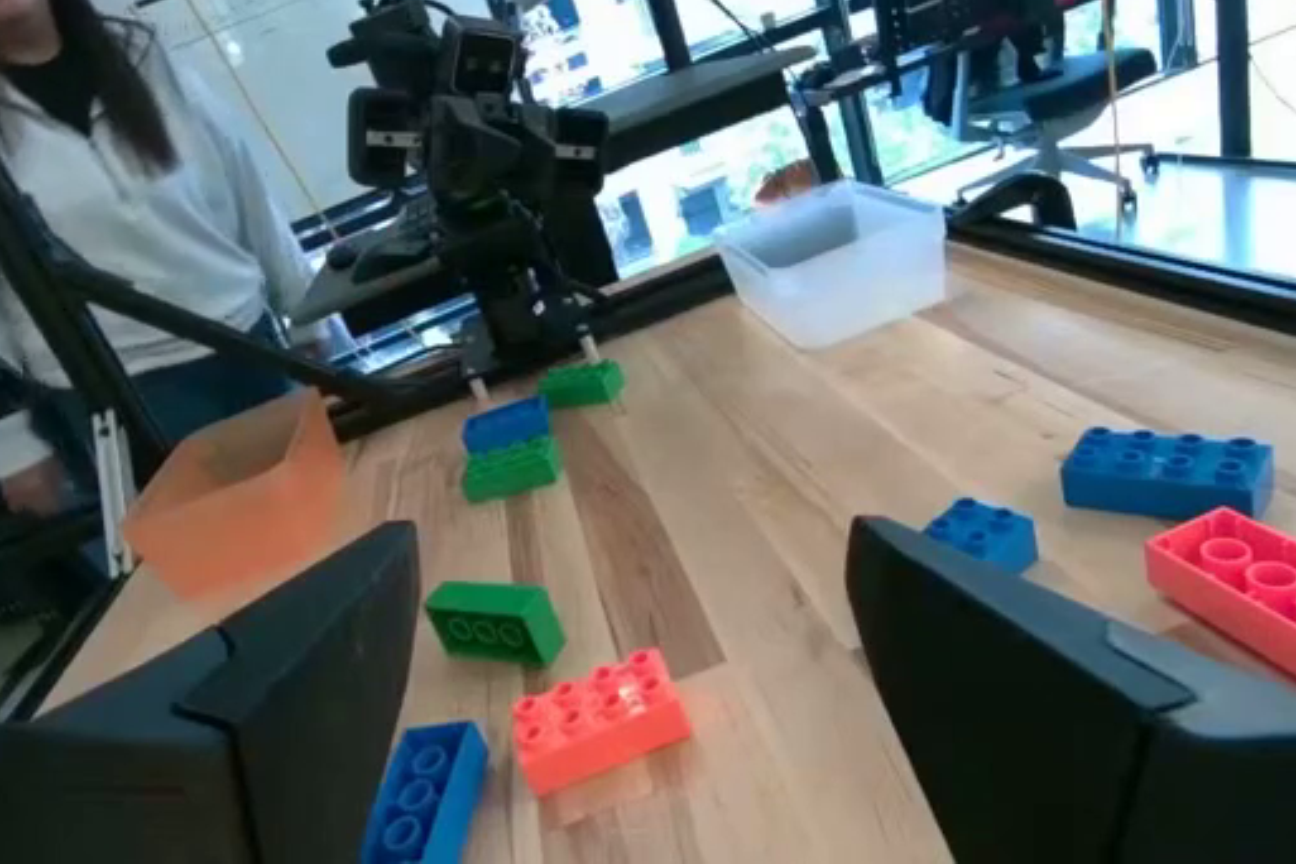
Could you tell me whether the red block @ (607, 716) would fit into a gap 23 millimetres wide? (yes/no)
no
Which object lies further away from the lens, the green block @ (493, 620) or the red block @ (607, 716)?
The green block, it's more distant.
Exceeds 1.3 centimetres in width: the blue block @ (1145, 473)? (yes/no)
yes
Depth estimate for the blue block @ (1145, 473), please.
It's roughly 32.4 centimetres from the lens.
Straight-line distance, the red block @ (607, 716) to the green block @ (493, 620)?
I get 8.8 centimetres.
